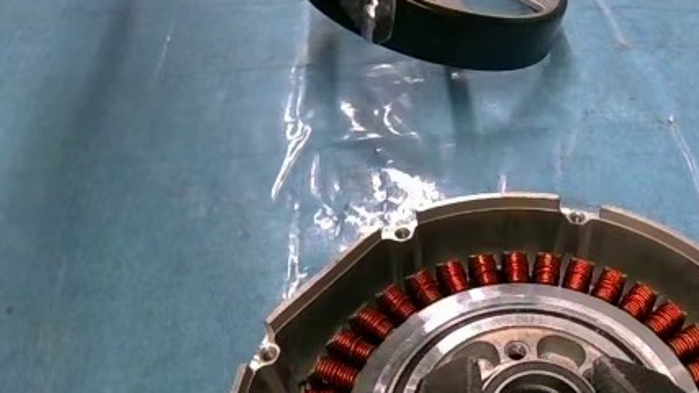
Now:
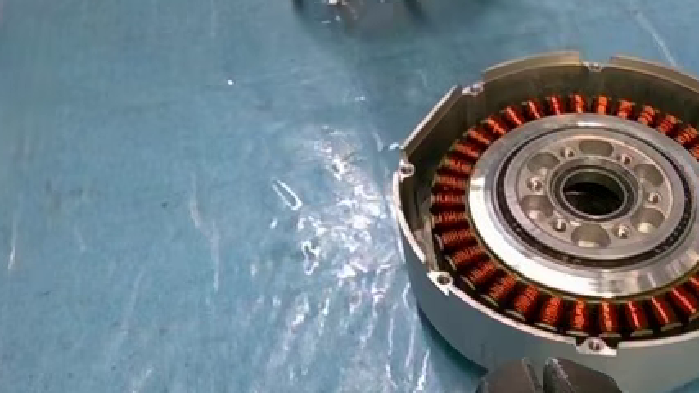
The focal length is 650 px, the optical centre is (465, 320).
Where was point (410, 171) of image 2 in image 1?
[272, 355]
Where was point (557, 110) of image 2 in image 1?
[515, 275]
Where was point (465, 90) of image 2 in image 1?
[387, 234]
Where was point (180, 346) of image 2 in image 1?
out of view
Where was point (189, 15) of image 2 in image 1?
[130, 60]
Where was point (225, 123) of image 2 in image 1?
[121, 208]
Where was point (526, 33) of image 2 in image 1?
[524, 133]
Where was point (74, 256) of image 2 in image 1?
out of view
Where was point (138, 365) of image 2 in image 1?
out of view
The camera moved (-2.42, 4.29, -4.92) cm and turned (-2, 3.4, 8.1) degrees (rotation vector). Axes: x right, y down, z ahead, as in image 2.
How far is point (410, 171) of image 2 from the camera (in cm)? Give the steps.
Match in image 1: (272, 355)
Lens distortion: small
Corrected for the turn = (272, 355) rotated by (2, -3.4, -8.1) degrees = (235, 363)
Parallax in y = 363 − 171 = 192 px
Pixels from centre = 363 − 320 = 43 px
Depth = (focal length × move down − pixels from centre × move ahead) ÷ parallax = (650 × 4.29 − 43 × (-4.92)) ÷ 192 = (2788.5 − (-211.56)) ÷ 192 = 3000.06 ÷ 192 = 15.6 cm
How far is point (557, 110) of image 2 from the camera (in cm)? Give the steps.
Match in image 1: (515, 275)
Lens distortion: small
Corrected for the turn = (515, 275) rotated by (2, -3.4, -8.1) degrees = (468, 248)
Parallax in y = 248 − 110 = 138 px
Pixels from centre = 248 − 320 = -72 px
Depth = (focal length × move down − pixels from centre × move ahead) ÷ parallax = (650 × 4.29 − (-72) × (-4.92)) ÷ 138 = (2788.5 − 354.24) ÷ 138 = 2434.26 ÷ 138 = 17.6 cm
